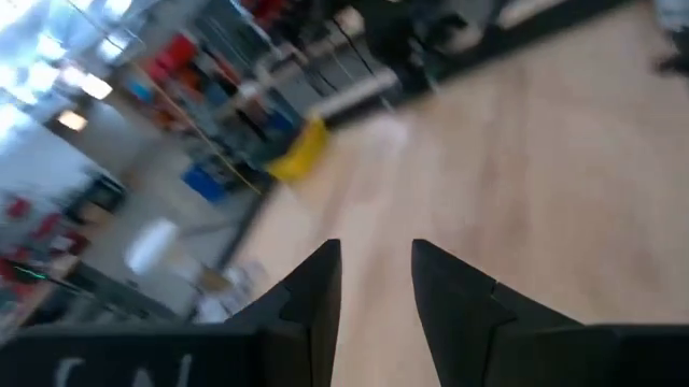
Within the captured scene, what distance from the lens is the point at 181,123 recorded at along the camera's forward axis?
3289 millimetres

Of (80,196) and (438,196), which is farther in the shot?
(80,196)

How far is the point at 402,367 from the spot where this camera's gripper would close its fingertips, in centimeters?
26.6

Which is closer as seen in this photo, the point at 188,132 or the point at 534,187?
the point at 534,187

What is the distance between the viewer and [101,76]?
11.392 ft

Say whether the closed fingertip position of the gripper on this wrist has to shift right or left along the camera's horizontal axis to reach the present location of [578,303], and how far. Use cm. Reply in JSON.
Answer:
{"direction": "right", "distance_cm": 17.6}

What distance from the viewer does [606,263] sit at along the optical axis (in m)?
0.28

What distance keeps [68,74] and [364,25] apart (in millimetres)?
4037

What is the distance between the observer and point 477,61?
2.013ft

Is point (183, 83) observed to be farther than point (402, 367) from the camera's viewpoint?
Yes

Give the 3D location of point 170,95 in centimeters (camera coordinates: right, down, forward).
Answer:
(-157.1, -90.3, 307.7)

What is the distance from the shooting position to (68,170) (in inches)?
140.44

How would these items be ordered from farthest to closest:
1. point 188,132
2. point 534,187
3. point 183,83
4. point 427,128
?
point 188,132 > point 183,83 > point 427,128 > point 534,187

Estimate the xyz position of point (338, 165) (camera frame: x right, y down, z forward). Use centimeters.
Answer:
(-1.7, -6.1, 67.7)

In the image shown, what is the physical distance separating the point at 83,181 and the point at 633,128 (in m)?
4.50

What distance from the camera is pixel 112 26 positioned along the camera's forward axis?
3.32m

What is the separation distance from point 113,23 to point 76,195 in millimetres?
1779

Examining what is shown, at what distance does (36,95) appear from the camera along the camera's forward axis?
337.0cm

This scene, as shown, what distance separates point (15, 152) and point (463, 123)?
4.40 m

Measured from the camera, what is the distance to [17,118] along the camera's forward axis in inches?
131.41

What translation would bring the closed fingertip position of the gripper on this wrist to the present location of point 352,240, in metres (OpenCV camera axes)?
(-0.003, 0.043, 0.389)

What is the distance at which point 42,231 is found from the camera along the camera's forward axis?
3.42 m

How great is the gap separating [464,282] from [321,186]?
0.59m

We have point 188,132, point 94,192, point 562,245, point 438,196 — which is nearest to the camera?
point 562,245

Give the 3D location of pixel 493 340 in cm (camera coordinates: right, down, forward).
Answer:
(2.5, 2.5, 5.9)

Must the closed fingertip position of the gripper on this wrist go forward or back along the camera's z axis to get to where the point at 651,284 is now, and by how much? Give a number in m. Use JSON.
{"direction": "forward", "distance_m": 0.147}

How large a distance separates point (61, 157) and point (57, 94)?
0.63 m
